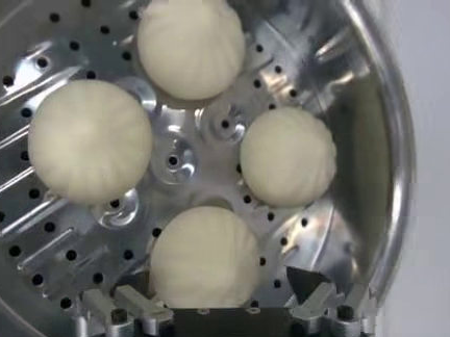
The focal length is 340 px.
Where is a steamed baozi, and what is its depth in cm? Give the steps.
Position in the image: (89, 139)
Edges: (35, 114), (145, 169)
Apparent span = √((145 - 35)² + (169 - 114)²) = 123 px
Actual span ≈ 7.0 cm
Depth = focal length · actual span / apparent span = 340 · 7.0 / 123 = 19.3 cm
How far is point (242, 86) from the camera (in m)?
0.27
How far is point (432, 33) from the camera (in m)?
0.44
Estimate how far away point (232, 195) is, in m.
0.26
